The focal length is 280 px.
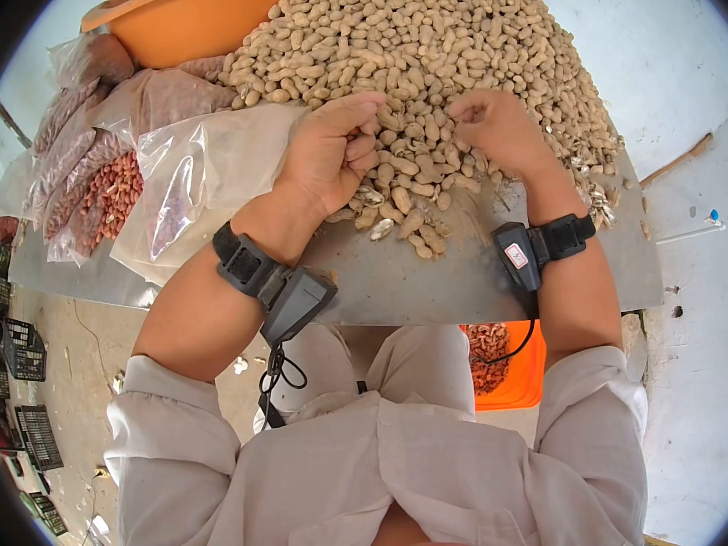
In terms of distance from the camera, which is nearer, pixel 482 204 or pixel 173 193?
pixel 173 193

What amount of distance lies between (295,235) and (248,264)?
4.6 centimetres

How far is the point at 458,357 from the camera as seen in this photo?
51.6 centimetres

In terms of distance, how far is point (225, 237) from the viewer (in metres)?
0.20

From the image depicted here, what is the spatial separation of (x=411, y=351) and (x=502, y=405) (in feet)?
2.06

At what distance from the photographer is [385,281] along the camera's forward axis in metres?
0.27

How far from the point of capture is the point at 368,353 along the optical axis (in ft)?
3.15

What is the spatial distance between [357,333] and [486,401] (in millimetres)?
558

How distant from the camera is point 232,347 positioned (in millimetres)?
213

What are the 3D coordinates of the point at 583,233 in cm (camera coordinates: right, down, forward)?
(19.7, -3.6, 19.3)

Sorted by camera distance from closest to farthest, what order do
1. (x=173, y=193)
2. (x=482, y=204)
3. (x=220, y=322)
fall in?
(x=220, y=322) < (x=173, y=193) < (x=482, y=204)

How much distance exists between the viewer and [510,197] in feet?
0.98

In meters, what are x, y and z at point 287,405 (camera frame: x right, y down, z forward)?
(-0.138, 0.235, 0.443)

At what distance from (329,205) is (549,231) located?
20.0cm

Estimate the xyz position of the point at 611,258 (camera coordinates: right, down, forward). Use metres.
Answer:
(0.355, -0.021, 0.282)

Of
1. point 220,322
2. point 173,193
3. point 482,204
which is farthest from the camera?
point 482,204

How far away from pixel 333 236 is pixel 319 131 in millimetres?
111

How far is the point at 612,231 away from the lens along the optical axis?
0.29 meters

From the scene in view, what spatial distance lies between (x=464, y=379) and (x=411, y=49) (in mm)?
582

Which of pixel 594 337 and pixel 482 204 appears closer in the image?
pixel 594 337

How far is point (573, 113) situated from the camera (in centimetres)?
31.0

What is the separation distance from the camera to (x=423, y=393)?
46.7 cm
